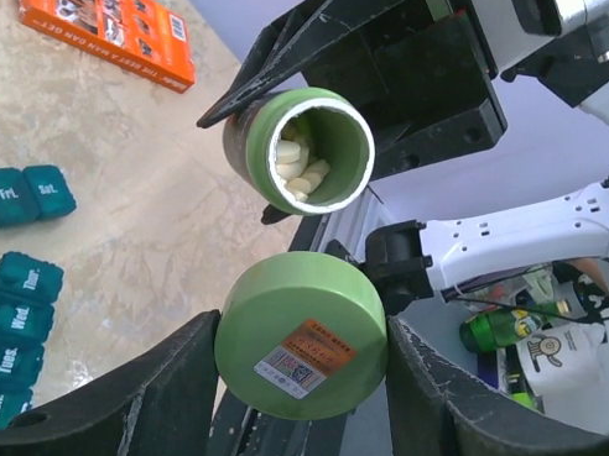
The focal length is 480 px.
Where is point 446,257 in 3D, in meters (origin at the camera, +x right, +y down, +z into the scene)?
(0.147, 0.031, 0.491)

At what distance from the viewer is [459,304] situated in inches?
35.84

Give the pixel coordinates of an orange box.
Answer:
[104,14]

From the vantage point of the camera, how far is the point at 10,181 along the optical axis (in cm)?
35.0

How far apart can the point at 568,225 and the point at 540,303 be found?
0.413 m

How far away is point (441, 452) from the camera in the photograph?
74 mm

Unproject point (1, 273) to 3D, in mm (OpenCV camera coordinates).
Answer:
(-196, 30, 318)

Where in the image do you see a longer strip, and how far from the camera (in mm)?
(1, 341), 301 mm

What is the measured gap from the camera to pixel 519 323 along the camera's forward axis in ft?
2.622

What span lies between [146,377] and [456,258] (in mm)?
438

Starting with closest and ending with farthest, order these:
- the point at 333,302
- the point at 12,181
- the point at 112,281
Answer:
the point at 333,302 < the point at 12,181 < the point at 112,281

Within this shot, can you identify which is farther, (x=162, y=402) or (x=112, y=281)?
(x=112, y=281)

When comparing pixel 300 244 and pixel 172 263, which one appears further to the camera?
pixel 300 244

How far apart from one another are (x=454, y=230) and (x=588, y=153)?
35.3cm

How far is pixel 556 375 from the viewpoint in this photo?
0.803m

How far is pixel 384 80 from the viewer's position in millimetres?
249

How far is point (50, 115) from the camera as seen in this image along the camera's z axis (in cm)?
42.7

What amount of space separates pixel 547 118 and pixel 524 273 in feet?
0.936

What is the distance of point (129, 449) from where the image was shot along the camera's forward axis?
0.078 meters
